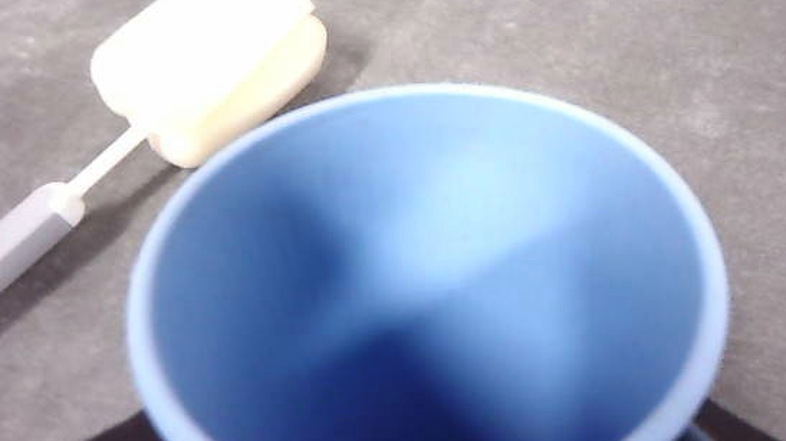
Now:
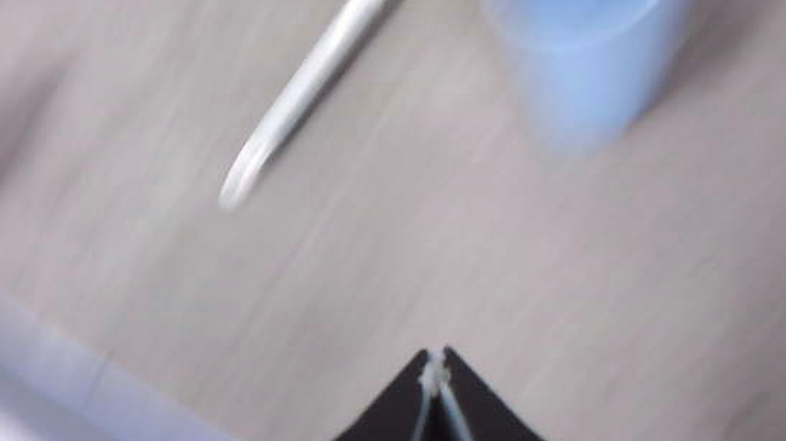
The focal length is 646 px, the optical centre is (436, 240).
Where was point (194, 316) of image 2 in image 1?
out of view
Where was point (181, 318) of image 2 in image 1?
out of view
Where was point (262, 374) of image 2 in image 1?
out of view
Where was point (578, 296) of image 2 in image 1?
out of view
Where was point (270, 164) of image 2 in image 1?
out of view
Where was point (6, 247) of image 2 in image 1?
out of view
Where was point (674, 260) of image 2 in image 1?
out of view
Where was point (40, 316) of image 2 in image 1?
out of view
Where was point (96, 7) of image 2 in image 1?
out of view
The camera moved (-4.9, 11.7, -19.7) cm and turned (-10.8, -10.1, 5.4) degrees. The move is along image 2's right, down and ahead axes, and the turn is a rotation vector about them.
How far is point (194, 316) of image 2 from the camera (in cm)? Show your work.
Match in image 1: out of view, so can't triangulate
Depth by eye ≈ 38.0 cm
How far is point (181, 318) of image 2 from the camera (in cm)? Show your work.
Match in image 1: out of view, so can't triangulate
Depth by eye ≈ 38.1 cm
